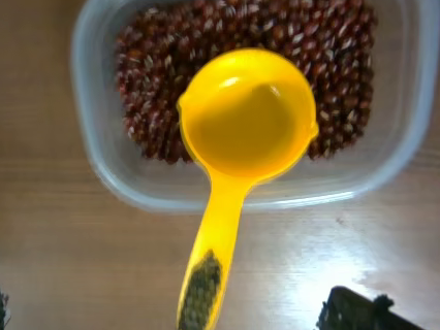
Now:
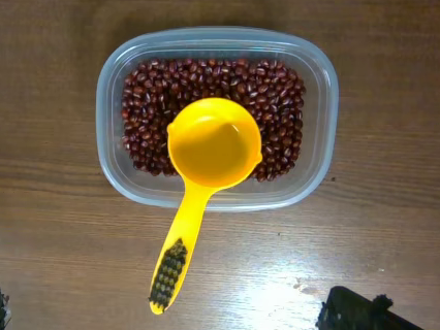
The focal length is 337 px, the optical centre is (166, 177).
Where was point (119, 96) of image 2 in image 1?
[111, 64]
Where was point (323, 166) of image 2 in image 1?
[414, 133]
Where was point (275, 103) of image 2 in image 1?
[330, 48]
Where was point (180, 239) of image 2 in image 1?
[210, 251]
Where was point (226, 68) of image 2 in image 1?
[256, 5]
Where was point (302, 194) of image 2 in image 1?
[378, 177]
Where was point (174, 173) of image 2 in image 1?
[196, 161]
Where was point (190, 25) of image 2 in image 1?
out of view
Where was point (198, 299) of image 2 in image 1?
[241, 303]
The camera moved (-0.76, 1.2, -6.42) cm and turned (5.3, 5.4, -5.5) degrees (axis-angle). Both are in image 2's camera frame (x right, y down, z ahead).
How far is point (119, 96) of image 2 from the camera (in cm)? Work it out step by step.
Same point in image 1: (111, 64)
Lens distortion: small
With the camera's turn undone = (111, 64) rotated by (-5.3, -5.4, 5.5) degrees = (89, 90)
Parallax in x = 89 - 119 = -30 px
Pixels from centre = 89 - 166 = -77 px
Depth = (focal length * move right - pixels from centre * move ahead) / parallax = (337 * (-0.76) - (-77) * (-6.42)) / (-30) = (-256.12 - 494.34) / (-30) = -750.46 / (-30) = 25.0 cm
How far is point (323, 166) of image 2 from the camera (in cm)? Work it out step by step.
Same point in image 1: (414, 133)
Lens distortion: small
With the camera's turn undone = (414, 133) rotated by (-5.3, -5.4, 5.5) degrees = (369, 187)
Parallax in x = 369 - 323 = 46 px
Pixels from centre = 369 - 166 = 203 px
Depth = (focal length * move right - pixels from centre * move ahead) / parallax = (337 * (-0.76) - 203 * (-6.42)) / 46 = (-256.12 - (-1303.26)) / 46 = 1047.14 / 46 = 22.8 cm
